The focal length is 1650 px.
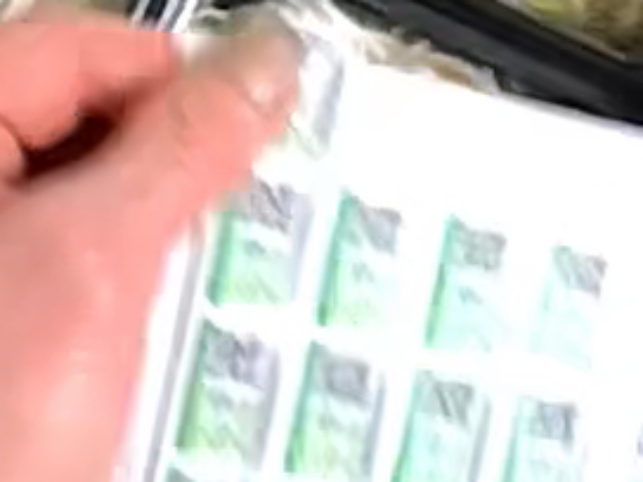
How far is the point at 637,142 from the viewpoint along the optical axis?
314 mm

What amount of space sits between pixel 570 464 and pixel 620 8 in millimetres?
133

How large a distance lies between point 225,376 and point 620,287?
7.6 centimetres

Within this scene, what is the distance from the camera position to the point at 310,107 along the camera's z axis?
0.998 ft

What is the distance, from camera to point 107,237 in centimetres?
27.1

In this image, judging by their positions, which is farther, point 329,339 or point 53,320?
point 329,339

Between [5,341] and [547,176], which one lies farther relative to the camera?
[547,176]

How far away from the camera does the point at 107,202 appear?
27.3 cm

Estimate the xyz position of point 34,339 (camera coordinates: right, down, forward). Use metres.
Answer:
(-0.045, 0.016, 0.263)

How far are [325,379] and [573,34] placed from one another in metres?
0.13

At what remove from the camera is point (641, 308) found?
0.31 meters

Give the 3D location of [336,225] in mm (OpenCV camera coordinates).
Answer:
(3, -3, 303)

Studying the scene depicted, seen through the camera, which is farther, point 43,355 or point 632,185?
point 632,185

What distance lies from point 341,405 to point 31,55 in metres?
0.08

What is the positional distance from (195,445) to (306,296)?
0.112 ft

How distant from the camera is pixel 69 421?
0.892 feet

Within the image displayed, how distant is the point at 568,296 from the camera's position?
307mm

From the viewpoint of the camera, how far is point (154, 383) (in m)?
0.30

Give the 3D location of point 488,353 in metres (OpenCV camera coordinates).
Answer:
(0.031, 0.021, 0.306)

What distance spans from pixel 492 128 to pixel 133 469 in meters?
0.09

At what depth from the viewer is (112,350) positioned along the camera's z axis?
27.6 cm
